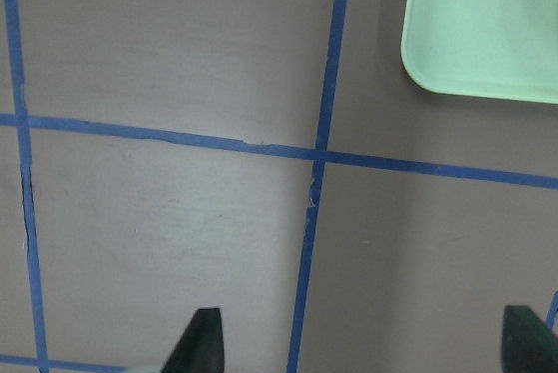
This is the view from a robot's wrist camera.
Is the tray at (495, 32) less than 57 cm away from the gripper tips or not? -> yes
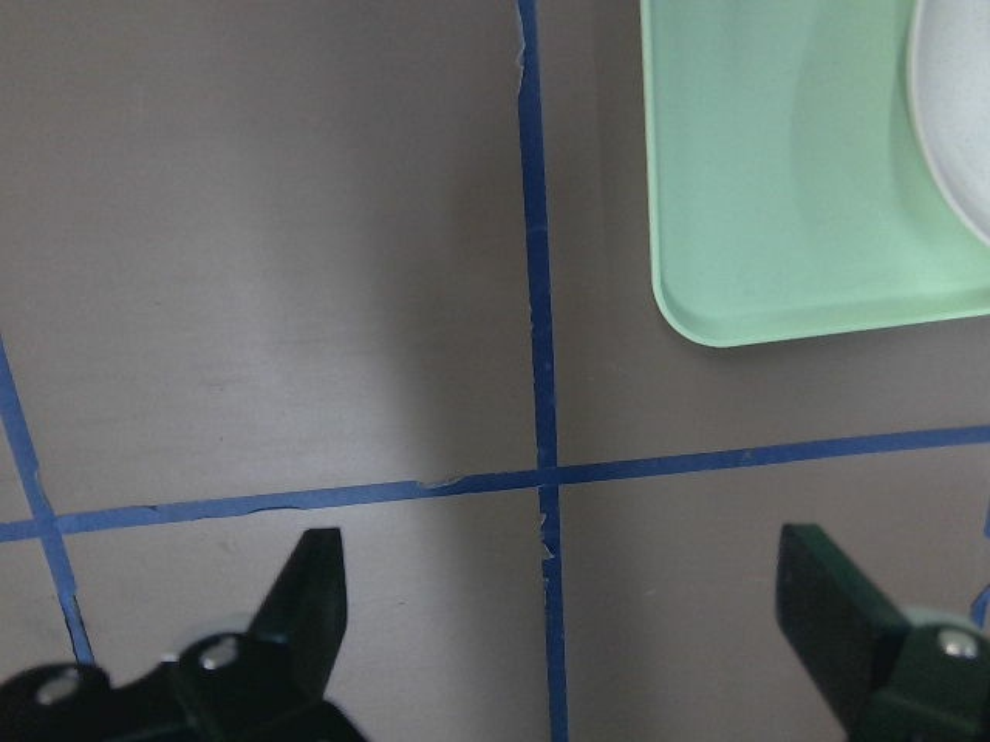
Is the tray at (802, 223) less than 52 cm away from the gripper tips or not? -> yes
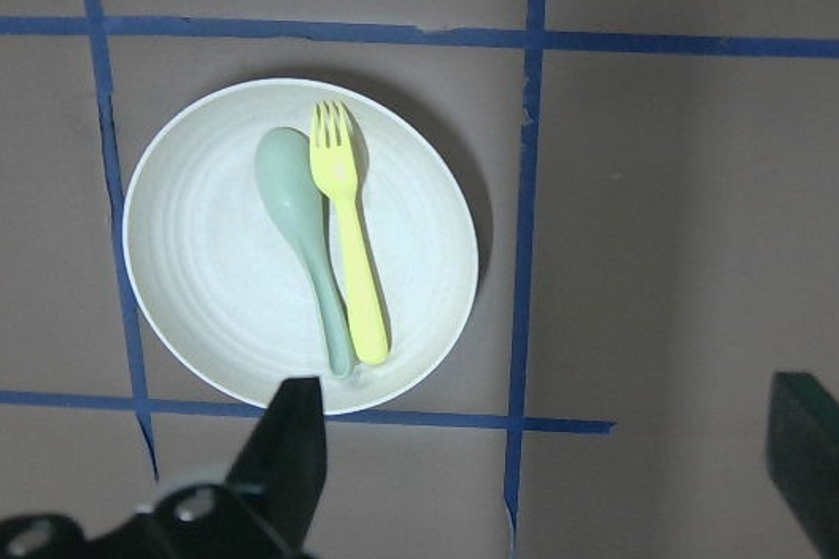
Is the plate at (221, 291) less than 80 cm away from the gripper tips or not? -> yes
